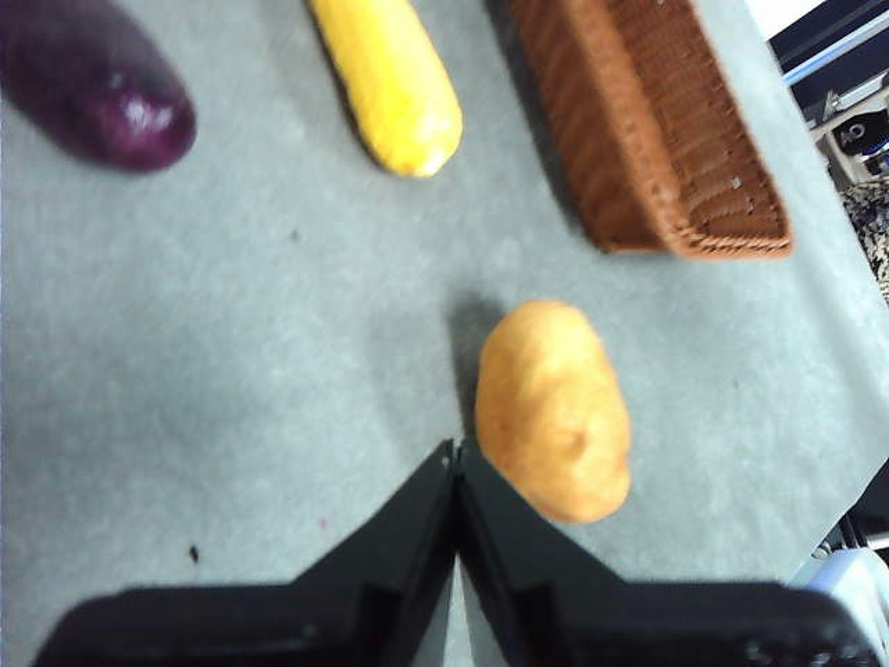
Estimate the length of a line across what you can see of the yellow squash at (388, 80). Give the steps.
Physical size ≈ 4.7 cm
Edges: (346, 97), (440, 61)
Size in the image = √((440 - 346)² + (97 - 61)²) = 101 px
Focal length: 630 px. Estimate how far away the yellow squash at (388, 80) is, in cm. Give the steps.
Distance = focal length × physical size / size in the image = 630 × 4.7 / 101 = 29.3 cm
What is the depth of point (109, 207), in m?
0.206
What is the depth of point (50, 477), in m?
0.170
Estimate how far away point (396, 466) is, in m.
0.243
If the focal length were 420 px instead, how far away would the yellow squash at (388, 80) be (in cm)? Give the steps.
Distance = focal length × physical size / size in the image = 420 × 4.7 / 101 = 19.5 cm
